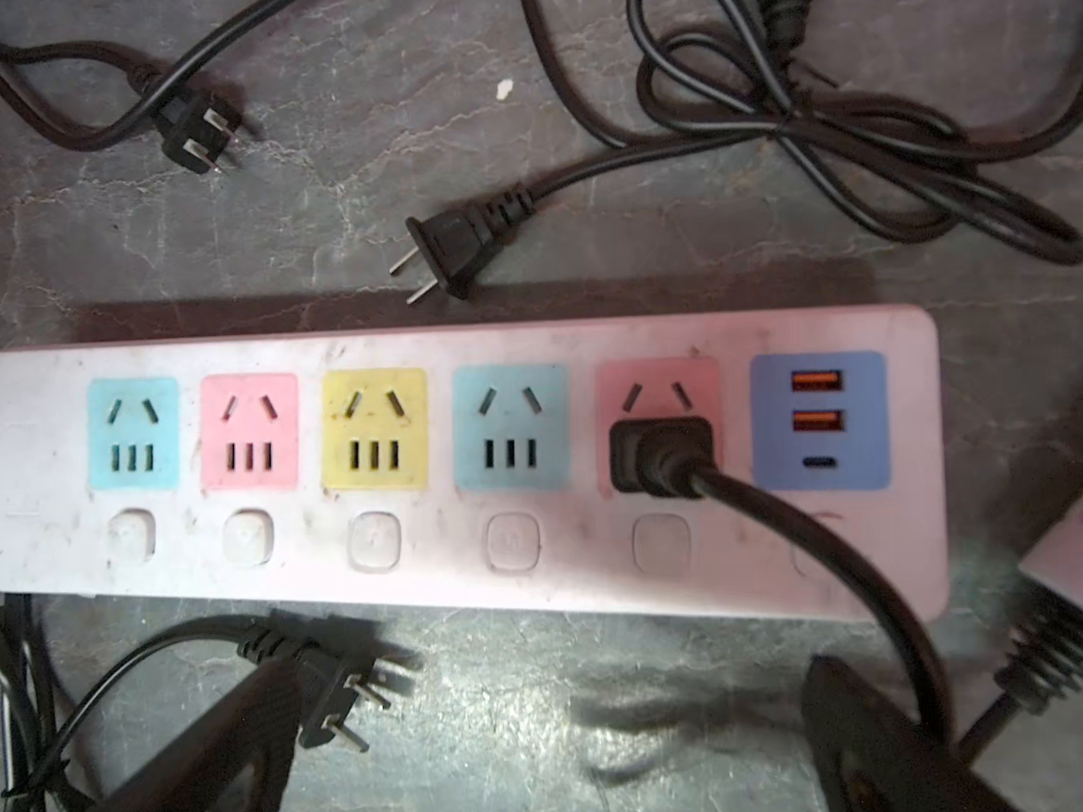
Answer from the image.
### Tell me the width of the blue USB block located at (819,396) in the real world. No need to be exact.
3cm

### Which is farther away in this picture, the blue USB block located at (819,396) or the black plug located at (459,241)?
the black plug

### Camera distance of the power strip? No need to be exact.
16cm

